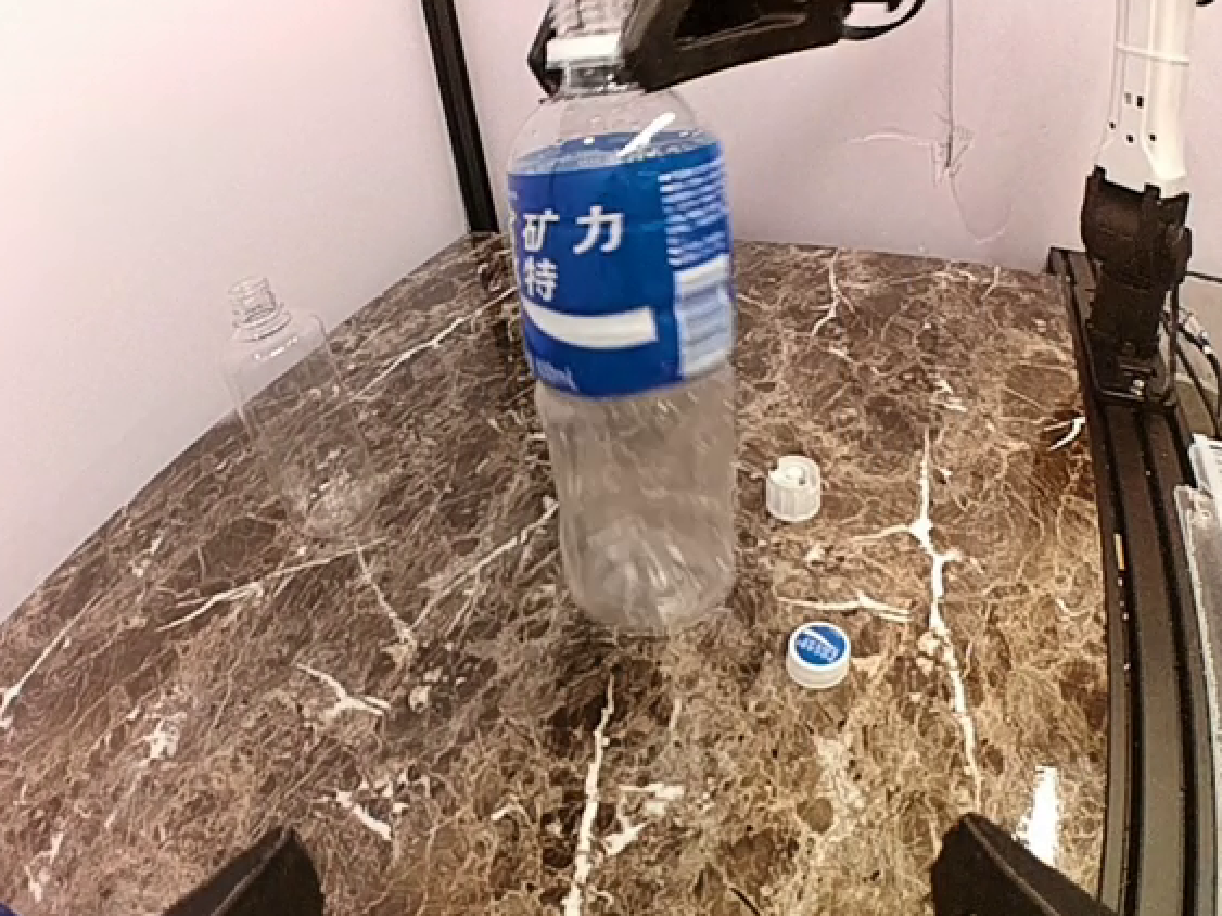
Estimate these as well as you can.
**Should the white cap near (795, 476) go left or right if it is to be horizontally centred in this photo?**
Left

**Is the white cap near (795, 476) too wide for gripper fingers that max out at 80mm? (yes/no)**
No

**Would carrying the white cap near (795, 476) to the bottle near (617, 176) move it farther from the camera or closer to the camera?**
Closer

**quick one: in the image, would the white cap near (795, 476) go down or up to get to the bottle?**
Up

